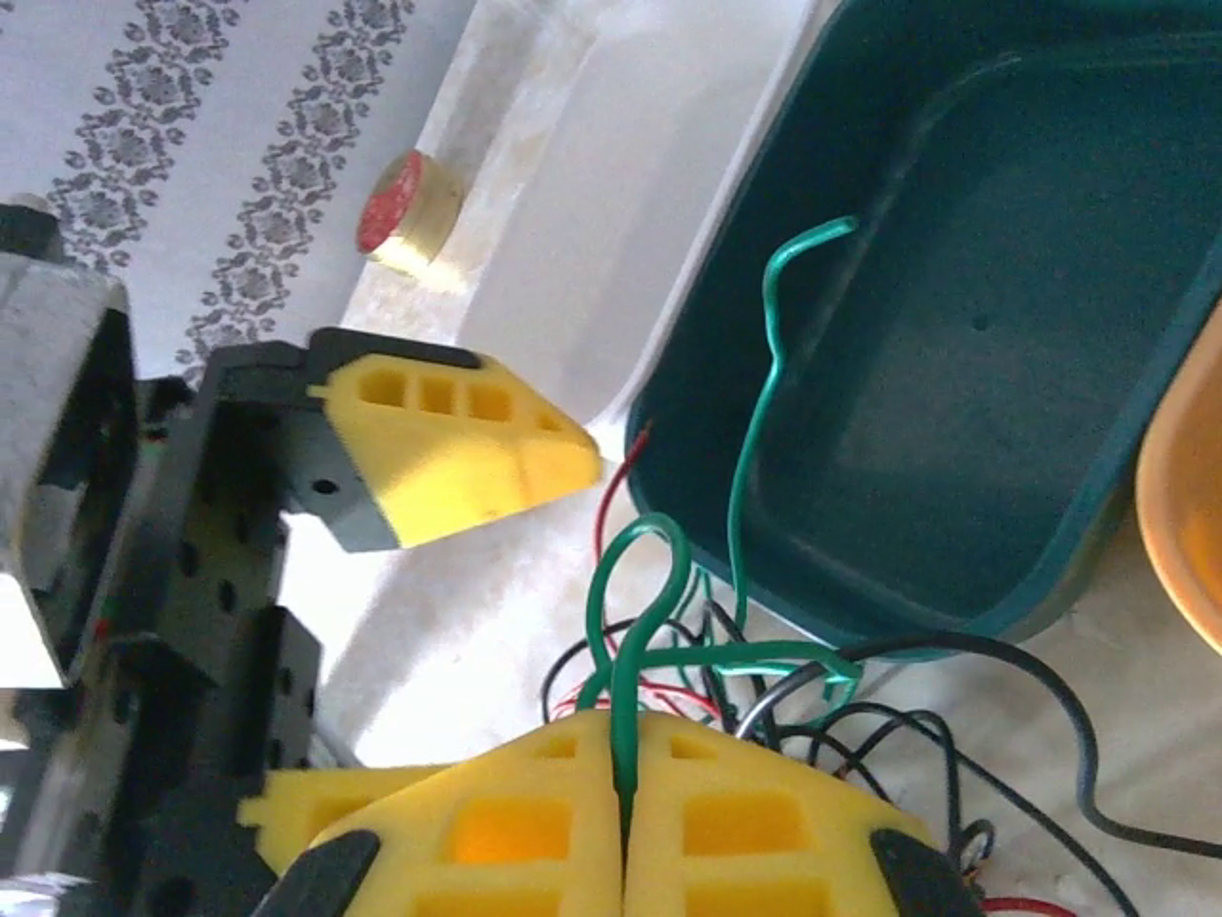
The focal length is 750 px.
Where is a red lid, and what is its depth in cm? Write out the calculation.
Location: (392, 199)
Opposite edges: (361, 250), (419, 153)
Size in pixels = √((419 - 361)² + (250 - 153)²) = 113 px
Actual size ≈ 9.2 cm
Distance = focal length · actual size / size in pixels = 750 · 9.2 / 113 = 61.1 cm
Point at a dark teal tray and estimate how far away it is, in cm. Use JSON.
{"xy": [990, 342], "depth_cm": 26.8}
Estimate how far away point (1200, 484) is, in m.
0.17
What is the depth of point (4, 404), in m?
0.08
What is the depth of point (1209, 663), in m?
0.20
